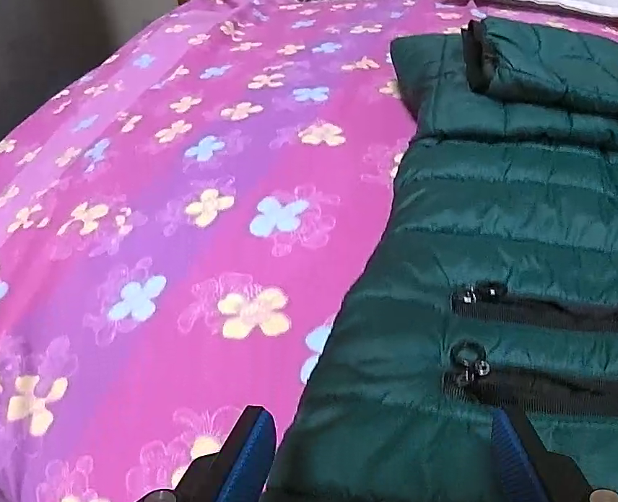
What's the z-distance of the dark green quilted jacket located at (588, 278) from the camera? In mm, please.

175 mm

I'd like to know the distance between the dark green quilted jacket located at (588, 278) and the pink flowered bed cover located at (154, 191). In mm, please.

315 mm

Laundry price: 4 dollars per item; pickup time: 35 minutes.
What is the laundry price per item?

4 dollars

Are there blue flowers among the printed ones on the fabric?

Yes, some of the printed flowers are light blue.

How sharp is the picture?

Slightly soft, but clear enough

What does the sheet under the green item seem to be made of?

Soft woven fabric

